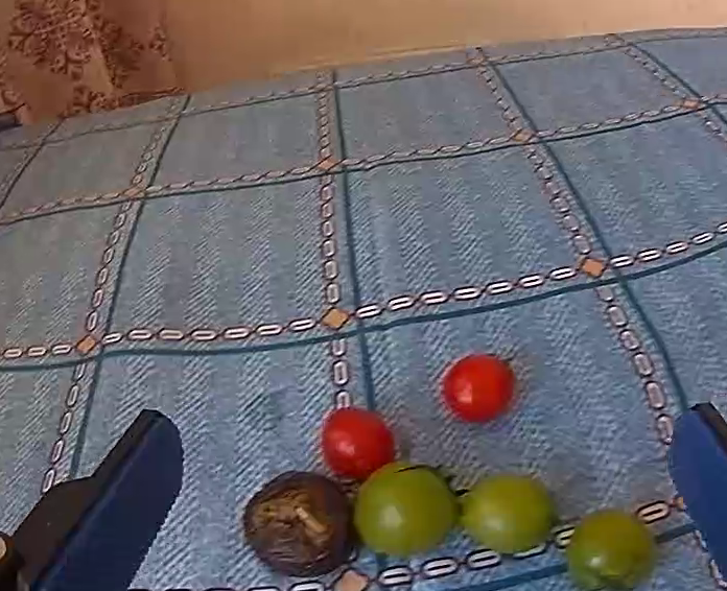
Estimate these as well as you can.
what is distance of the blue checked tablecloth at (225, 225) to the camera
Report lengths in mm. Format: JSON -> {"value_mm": 359}
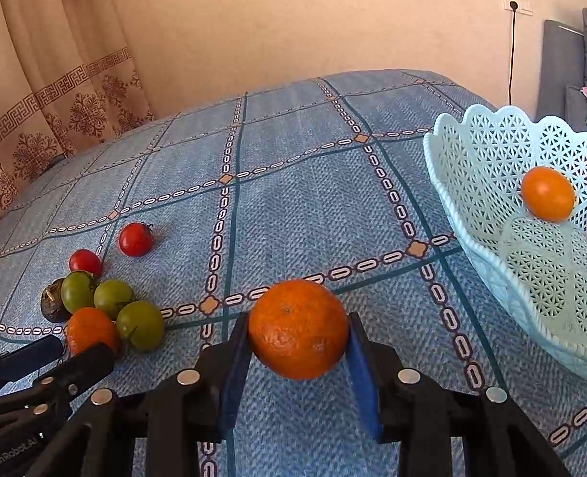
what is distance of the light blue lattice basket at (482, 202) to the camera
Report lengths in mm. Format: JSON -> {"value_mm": 157}
